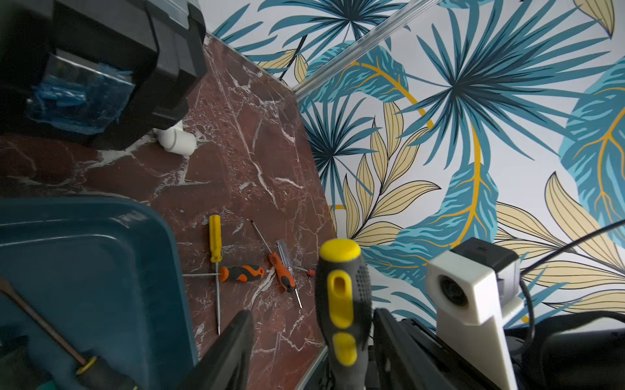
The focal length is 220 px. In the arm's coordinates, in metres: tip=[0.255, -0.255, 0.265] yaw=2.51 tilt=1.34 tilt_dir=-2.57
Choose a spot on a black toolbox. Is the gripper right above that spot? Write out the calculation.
Black toolbox: pixel (101, 50)
Going straight down, the gripper lands at: (312, 317)
Error right in the image ≈ -0.117 m
Error up in the image ≈ 0.150 m
Image right, in the arm's axes = (cos(yaw), sin(yaw)) = (cos(2.51), sin(2.51)) = (-0.807, 0.590)
Image up, in the arm's axes = (-sin(yaw), cos(yaw)) = (-0.590, -0.807)
Move = error right * image right + error up * image up = -0.117 * (-0.807, 0.590) + 0.150 * (-0.590, -0.807) = (0.006, -0.190) m
New position = tip + move = (0.255, -0.255) + (0.006, -0.190) = (0.261, -0.445) m
Distance to move = sqrt(0.006^2 + (-0.190)^2) = 0.190 m
Lined up (within 0.02 m)? 0.190 >= 0.02, so no
